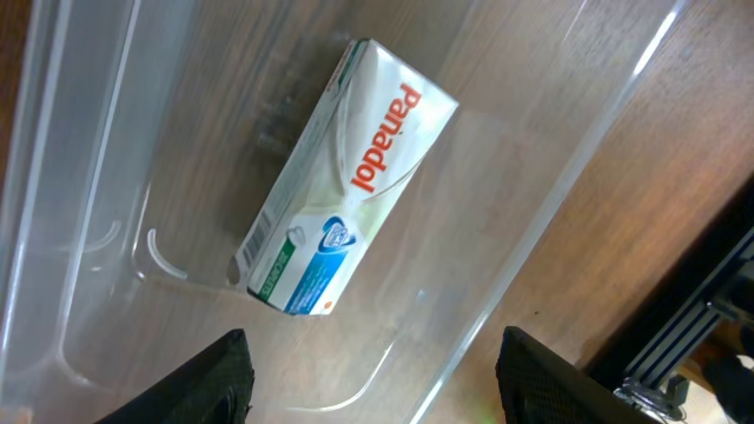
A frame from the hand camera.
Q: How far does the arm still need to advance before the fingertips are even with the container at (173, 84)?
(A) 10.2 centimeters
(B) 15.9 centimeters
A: (A)
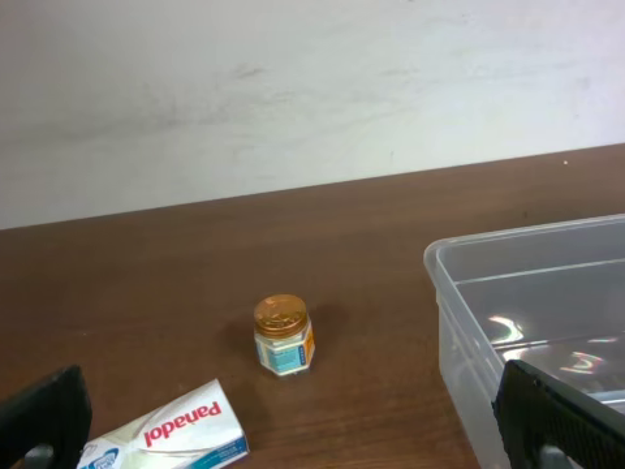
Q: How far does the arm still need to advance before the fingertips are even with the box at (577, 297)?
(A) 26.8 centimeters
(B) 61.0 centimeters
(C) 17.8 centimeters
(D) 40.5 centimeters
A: (C)
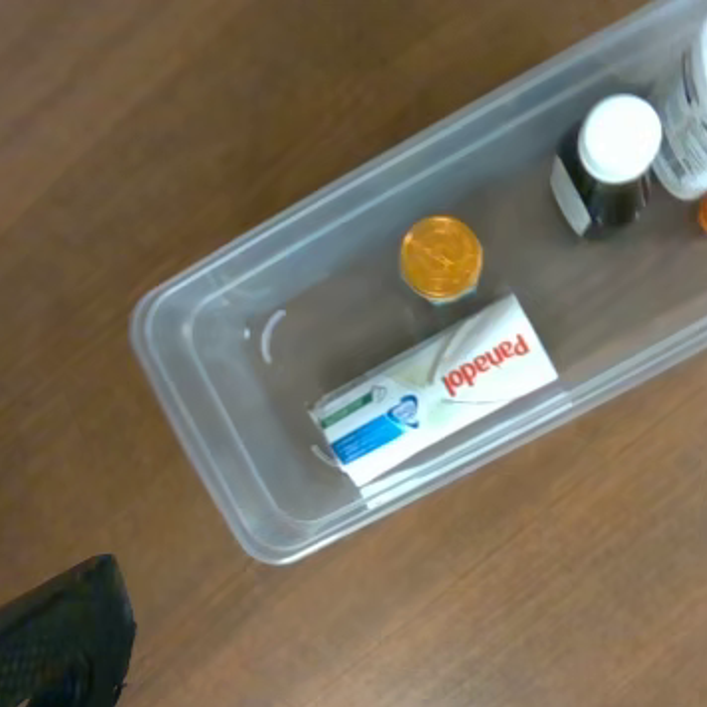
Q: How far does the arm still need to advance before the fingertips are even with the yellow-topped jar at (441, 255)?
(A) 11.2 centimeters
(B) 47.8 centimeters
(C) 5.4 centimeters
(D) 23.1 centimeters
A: (D)
